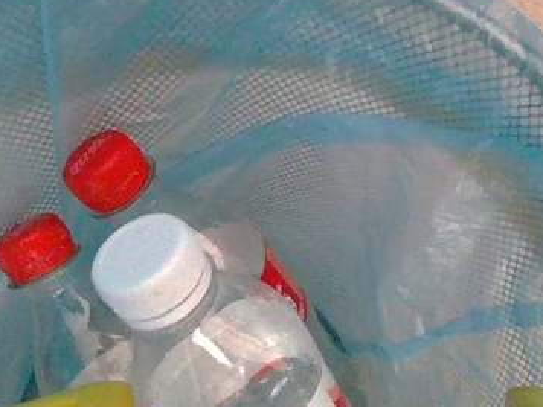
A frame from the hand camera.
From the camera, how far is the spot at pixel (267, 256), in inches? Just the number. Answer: 10.6
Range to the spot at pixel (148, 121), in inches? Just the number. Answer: 9.2
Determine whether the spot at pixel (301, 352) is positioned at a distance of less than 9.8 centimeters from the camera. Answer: No
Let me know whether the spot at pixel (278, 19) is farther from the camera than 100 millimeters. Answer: Yes
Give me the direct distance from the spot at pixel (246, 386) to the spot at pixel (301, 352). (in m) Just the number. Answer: 0.022
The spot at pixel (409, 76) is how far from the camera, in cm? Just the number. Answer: 19.6
